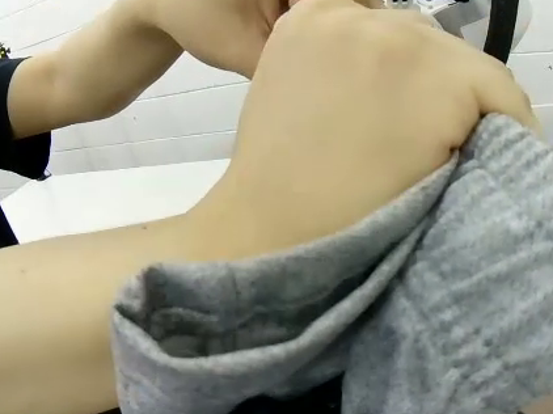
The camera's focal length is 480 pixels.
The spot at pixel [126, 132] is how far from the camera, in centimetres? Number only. 211.7
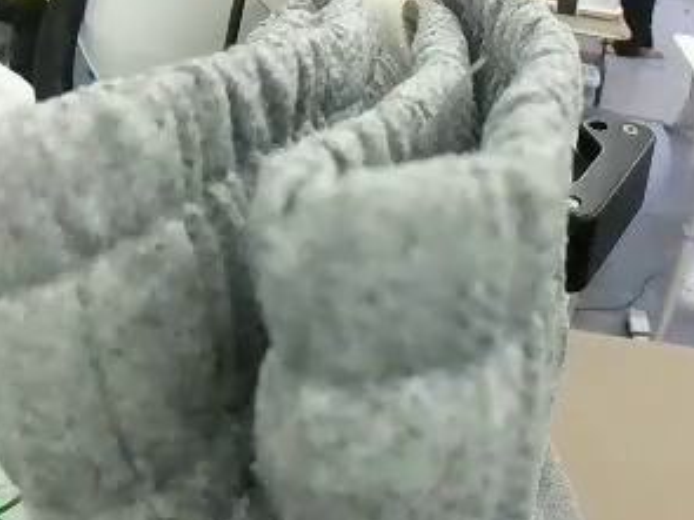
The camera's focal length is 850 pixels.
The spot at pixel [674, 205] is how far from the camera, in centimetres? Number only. 327.0
